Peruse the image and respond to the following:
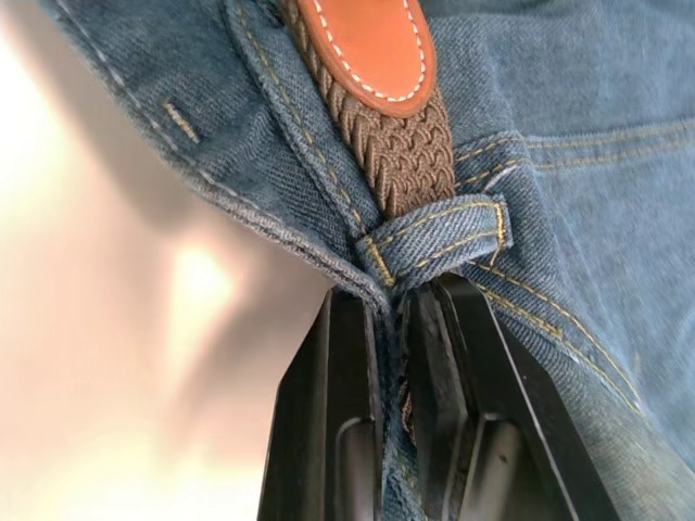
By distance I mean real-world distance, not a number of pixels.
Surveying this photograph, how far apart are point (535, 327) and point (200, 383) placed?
7.4 centimetres

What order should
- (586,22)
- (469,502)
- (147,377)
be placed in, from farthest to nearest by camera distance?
(586,22)
(147,377)
(469,502)

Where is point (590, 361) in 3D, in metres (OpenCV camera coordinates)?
(0.054, 0.024, 0.095)

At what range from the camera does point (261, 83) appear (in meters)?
0.079

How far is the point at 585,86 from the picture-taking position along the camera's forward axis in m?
0.123

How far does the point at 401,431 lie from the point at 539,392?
0.031 meters

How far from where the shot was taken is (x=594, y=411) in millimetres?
92

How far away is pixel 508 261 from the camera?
3.87 inches

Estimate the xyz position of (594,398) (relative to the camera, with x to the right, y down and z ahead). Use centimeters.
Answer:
(5.4, 3.1, 9.3)

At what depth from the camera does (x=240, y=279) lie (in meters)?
0.094

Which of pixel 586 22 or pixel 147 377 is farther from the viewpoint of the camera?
pixel 586 22

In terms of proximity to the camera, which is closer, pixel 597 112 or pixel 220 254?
pixel 220 254

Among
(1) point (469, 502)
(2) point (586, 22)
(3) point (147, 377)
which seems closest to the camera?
(1) point (469, 502)

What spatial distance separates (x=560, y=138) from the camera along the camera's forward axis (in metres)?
0.119

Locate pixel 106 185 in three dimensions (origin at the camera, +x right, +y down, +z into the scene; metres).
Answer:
(-0.047, -0.014, 0.082)

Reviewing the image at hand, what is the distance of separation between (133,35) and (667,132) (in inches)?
6.15

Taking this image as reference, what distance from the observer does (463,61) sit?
102 millimetres

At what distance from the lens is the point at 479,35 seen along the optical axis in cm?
10.5

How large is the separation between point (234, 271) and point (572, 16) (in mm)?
119

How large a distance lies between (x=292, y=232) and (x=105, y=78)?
0.039m

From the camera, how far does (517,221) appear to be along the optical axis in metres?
0.099

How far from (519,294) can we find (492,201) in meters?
0.023

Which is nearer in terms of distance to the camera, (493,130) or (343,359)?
(343,359)
